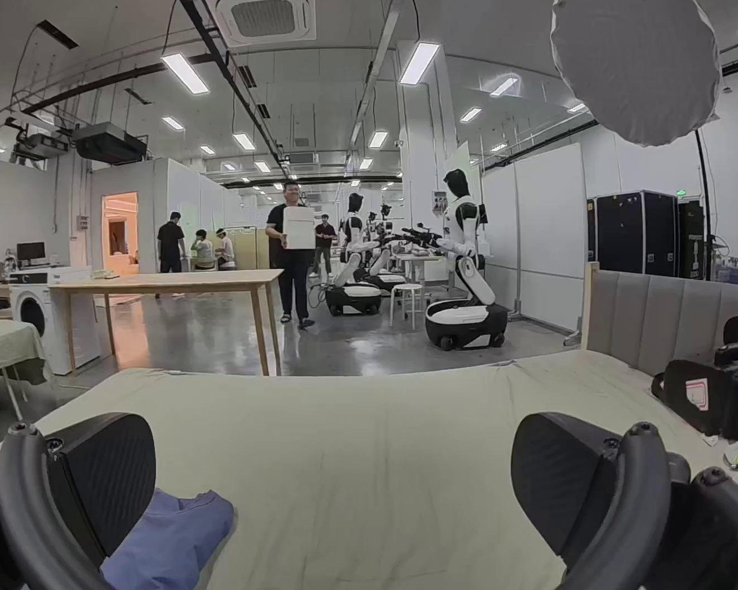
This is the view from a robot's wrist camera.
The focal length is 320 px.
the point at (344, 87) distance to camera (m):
6.56
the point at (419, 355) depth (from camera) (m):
2.56
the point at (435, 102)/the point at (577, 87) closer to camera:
point at (577, 87)
